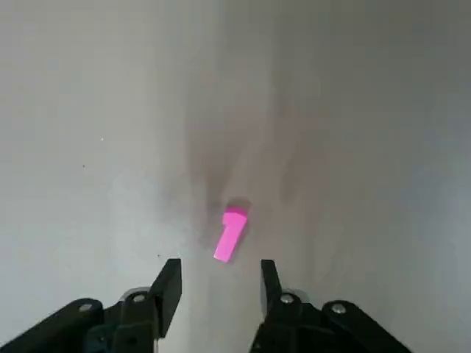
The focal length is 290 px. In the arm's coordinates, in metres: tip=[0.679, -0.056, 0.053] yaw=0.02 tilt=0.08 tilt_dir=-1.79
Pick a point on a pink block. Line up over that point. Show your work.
Pink block: at (234, 218)
Going straight down, the gripper lands at: (227, 241)
Error right in the image ≈ 0.005 m
Error up in the image ≈ 0.017 m
Image right, in the arm's axes = (cos(yaw), sin(yaw)) = (cos(0.02), sin(0.02)) = (1.000, 0.020)
Image up, in the arm's axes = (-sin(yaw), cos(yaw)) = (-0.020, 1.000)
Move = error right × image right + error up × image up = 0.005 × (1.000, 0.020) + 0.017 × (-0.020, 1.000) = (0.005, 0.017) m
New position = tip + move = (0.679, -0.056) + (0.005, 0.017) = (0.684, -0.039) m
Length of the move = √(0.005² + 0.017²) = 0.018 m
Lined up before moving (within 0.02 m)? 0.018 < 0.02, so yes
